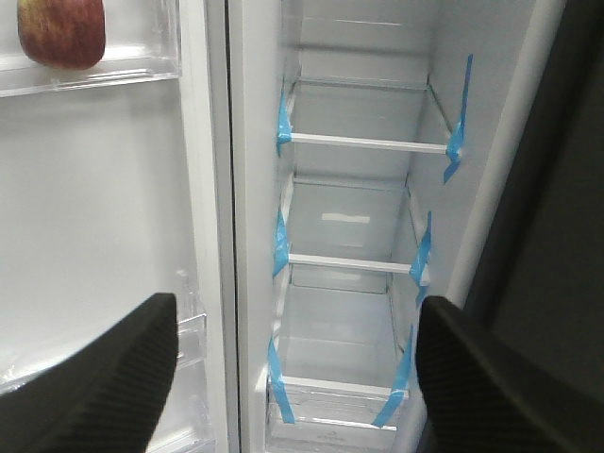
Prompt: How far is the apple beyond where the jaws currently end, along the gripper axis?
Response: Roughly 27.5 cm

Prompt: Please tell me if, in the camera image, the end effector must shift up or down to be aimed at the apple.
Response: Up

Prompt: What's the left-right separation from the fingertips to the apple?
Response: 17.6 cm left

